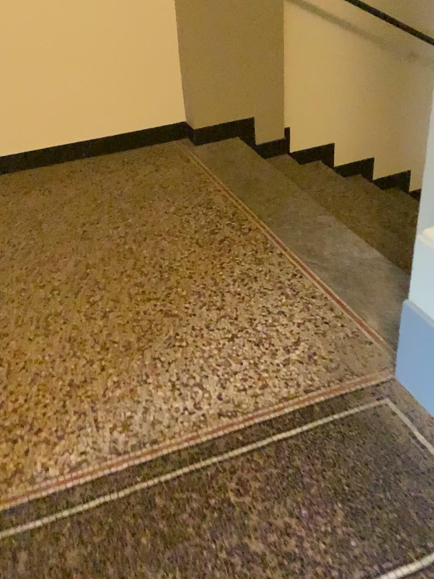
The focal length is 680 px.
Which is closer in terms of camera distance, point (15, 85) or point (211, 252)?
point (211, 252)

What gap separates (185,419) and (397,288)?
986mm

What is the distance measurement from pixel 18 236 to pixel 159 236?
2.04ft

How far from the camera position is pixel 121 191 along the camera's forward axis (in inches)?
128

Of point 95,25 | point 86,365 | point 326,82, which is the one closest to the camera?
point 86,365

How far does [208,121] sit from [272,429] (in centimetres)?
218

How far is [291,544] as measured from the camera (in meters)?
1.60

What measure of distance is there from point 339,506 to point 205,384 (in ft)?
1.93

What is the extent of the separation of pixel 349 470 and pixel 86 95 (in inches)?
96.0

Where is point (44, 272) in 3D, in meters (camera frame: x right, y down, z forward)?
(-0.68, -0.07, 2.71)

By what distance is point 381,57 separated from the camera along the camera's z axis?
402 cm

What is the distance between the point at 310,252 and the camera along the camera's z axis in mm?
2677

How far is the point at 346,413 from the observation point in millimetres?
1940

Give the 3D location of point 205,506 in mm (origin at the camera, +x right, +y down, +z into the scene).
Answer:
(-30, 544, 1711)

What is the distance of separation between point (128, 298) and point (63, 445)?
0.73 metres

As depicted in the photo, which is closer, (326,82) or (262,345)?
(262,345)

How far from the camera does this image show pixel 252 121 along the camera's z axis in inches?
148

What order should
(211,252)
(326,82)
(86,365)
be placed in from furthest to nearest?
1. (326,82)
2. (211,252)
3. (86,365)

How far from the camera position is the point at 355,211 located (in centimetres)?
332

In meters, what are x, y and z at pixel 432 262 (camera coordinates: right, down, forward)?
(0.55, -0.07, 1.72)

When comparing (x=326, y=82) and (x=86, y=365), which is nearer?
(x=86, y=365)

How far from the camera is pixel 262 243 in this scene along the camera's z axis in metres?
2.78

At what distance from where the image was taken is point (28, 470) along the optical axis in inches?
72.8
